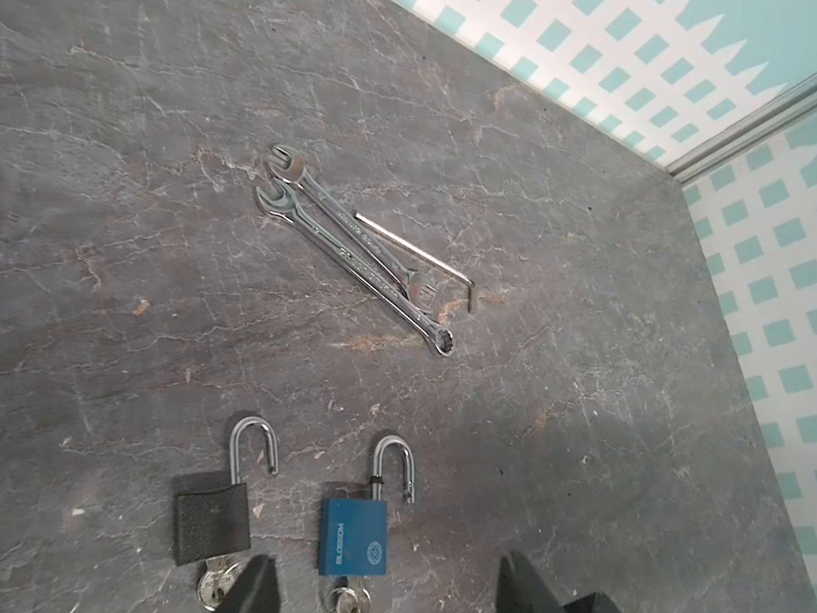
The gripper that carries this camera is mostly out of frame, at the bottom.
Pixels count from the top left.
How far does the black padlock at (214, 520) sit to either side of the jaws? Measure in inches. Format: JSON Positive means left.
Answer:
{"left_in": 3.0}
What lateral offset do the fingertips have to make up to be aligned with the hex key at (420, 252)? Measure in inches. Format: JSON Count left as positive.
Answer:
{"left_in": -1.2}
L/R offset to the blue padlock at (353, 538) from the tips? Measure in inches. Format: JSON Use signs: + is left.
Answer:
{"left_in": 0.5}
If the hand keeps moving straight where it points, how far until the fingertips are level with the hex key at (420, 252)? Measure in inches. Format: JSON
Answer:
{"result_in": 10.9}
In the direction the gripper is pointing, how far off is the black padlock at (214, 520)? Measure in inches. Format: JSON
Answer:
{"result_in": 3.5}
